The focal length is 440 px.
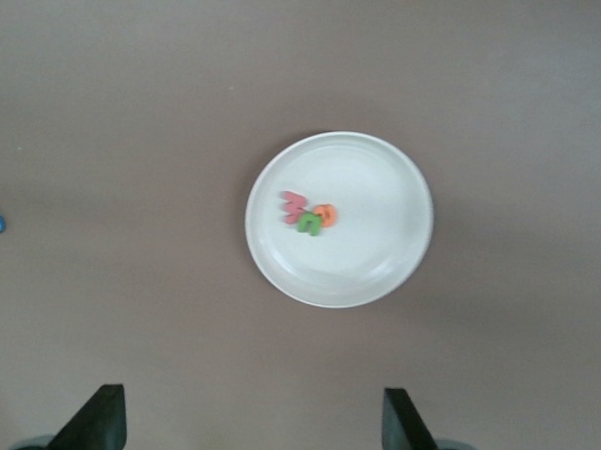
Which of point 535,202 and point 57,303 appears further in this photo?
point 57,303

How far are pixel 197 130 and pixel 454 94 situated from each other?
269 mm

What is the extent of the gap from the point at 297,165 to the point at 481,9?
233 millimetres

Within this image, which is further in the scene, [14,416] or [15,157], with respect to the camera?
[14,416]

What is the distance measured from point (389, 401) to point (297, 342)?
1.374ft

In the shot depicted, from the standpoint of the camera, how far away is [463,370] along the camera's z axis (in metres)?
0.557

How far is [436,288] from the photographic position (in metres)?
0.522

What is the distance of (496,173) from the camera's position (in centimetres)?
48.1

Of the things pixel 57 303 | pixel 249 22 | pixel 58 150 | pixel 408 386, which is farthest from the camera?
pixel 408 386

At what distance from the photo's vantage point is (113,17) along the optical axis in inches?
16.83

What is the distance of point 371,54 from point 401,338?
33.0 cm

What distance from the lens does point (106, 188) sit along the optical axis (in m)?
0.480

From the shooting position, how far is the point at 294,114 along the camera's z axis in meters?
0.460

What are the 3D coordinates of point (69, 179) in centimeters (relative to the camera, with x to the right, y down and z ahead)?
(-25.6, -5.1, 47.6)

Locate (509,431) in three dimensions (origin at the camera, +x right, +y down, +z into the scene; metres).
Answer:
(0.282, 0.279, 0.587)

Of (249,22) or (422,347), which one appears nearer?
(249,22)

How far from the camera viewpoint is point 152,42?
43.5 cm

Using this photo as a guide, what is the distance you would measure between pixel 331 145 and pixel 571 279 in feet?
1.079

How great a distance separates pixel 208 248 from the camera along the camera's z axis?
19.84 inches

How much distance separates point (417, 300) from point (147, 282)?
32.3 centimetres

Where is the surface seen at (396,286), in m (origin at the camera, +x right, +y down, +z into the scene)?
(0.108, 0.070, 0.495)

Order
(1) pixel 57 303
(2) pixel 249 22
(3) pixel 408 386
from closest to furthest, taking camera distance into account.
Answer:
(2) pixel 249 22 < (1) pixel 57 303 < (3) pixel 408 386

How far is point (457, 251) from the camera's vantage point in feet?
1.667
